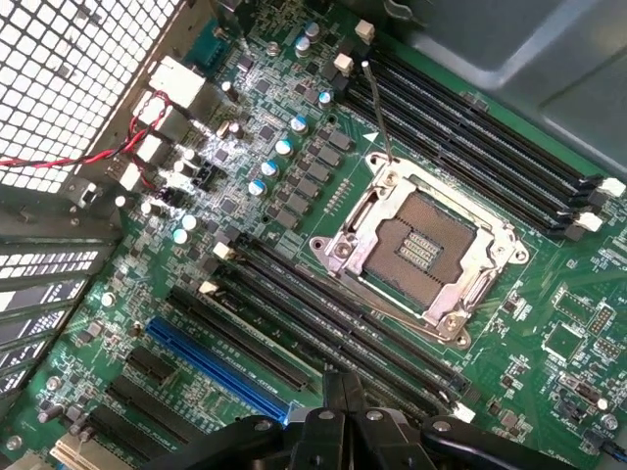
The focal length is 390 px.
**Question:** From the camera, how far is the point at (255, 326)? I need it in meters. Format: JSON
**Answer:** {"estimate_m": 0.213}

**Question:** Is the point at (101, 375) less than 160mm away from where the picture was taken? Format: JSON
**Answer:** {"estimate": false}

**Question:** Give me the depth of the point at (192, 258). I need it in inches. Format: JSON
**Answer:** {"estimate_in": 8.6}

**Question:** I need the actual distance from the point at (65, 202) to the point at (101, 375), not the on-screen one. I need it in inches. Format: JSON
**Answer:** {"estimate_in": 4.0}

